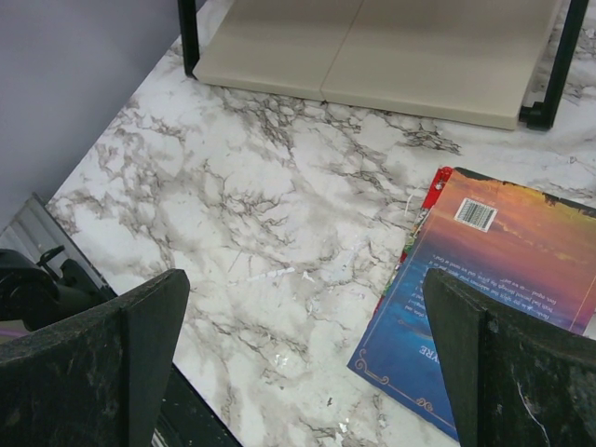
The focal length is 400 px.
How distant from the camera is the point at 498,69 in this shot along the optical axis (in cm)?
40.3

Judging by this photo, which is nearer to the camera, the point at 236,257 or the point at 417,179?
the point at 417,179

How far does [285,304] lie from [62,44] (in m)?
0.548

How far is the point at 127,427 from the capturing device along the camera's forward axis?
0.337ft

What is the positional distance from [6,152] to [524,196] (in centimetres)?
74.6

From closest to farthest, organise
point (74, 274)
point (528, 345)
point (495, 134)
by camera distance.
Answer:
point (528, 345) → point (495, 134) → point (74, 274)

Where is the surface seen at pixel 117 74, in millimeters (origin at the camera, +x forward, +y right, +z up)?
(722, -314, 261)

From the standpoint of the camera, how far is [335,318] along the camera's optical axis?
41.4 centimetres

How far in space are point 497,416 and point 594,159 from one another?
0.373 meters

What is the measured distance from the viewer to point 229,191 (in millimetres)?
538

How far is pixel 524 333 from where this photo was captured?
0.081 metres

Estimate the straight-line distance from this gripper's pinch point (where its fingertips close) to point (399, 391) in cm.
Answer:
22.5

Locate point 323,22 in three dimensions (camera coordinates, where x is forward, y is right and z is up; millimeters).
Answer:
(539, 35, 269)

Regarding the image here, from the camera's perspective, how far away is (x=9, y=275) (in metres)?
0.449

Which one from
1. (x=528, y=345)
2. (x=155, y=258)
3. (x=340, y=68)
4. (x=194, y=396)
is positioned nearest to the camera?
(x=528, y=345)

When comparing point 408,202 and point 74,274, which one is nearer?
point 408,202

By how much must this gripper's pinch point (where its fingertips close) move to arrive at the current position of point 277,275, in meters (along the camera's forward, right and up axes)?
(0.313, -0.024, -0.040)

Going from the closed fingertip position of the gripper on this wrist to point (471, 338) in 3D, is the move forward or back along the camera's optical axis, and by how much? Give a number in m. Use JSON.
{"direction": "back", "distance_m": 0.049}

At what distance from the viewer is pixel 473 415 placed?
0.327ft

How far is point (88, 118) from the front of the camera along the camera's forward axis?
0.727 m

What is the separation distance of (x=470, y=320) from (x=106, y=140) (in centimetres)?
72.1

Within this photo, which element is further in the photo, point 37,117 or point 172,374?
point 37,117

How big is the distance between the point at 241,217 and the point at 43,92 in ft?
1.369

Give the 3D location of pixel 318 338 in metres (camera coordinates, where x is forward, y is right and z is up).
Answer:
(0.414, 0.021, -0.118)

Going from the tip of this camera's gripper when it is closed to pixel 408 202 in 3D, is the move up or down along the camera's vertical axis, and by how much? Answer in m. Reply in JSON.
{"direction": "up", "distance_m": 0.042}

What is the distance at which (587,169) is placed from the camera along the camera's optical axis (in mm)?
359
